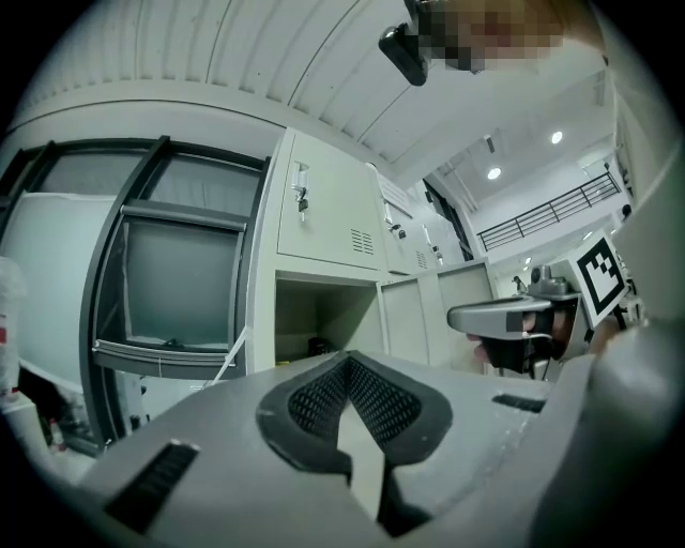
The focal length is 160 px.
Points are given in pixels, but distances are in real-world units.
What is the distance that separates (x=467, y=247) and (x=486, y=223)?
6.136 ft

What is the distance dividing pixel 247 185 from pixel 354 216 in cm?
123.9

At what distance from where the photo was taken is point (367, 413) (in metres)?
0.077

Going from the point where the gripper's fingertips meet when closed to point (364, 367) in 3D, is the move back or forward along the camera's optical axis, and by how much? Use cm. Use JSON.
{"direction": "back", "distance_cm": 2.4}

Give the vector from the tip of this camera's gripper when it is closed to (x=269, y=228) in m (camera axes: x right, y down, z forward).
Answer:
(-0.143, -0.136, 0.167)

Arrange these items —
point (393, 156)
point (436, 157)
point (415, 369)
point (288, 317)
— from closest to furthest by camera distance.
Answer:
point (415, 369) < point (288, 317) < point (436, 157) < point (393, 156)

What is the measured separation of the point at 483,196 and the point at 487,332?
289.40 inches

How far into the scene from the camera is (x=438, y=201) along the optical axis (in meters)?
4.198

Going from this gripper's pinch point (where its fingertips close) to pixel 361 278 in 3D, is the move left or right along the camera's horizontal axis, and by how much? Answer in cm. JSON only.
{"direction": "right", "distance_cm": 3.5}

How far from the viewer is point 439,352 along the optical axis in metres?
0.282

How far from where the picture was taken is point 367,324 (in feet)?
1.438

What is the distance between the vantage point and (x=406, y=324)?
34.3 centimetres

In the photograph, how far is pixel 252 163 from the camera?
111.0 centimetres

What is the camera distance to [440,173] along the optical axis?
3.797 meters

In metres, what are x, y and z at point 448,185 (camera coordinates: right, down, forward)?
(3.280, -2.721, 4.113)

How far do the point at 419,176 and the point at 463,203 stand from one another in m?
5.216

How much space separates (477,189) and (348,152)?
5881 mm

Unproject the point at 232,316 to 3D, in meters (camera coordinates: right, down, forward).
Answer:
(-0.584, 0.228, 0.748)

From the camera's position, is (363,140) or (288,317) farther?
(363,140)

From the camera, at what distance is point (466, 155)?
3.208m

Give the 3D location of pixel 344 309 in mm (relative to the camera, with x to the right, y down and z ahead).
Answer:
(4, 124, 543)

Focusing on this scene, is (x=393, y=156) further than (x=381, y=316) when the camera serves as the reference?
Yes

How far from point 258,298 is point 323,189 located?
307mm

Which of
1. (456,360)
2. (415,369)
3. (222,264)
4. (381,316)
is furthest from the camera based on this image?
(222,264)

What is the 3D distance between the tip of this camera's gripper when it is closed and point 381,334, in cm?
31.1

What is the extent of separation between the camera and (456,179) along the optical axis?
3.886m

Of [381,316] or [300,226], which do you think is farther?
[381,316]
